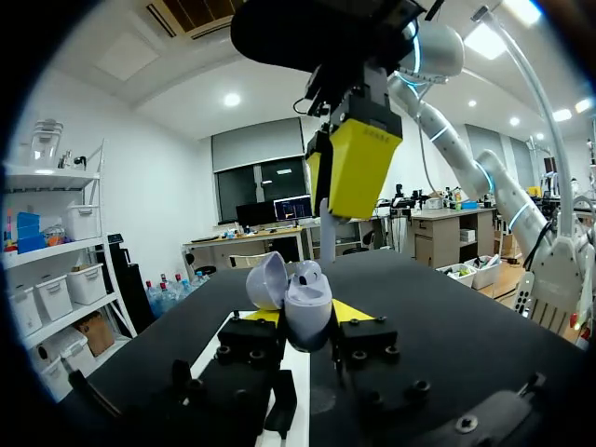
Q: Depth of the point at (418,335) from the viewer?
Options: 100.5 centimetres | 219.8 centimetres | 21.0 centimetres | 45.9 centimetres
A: 21.0 centimetres
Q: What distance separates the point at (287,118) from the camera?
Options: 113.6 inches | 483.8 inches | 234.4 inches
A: 113.6 inches
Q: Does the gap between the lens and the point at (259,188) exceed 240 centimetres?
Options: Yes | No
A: Yes
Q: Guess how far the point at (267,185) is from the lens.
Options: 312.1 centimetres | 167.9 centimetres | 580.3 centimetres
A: 312.1 centimetres
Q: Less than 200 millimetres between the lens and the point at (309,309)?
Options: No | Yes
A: Yes
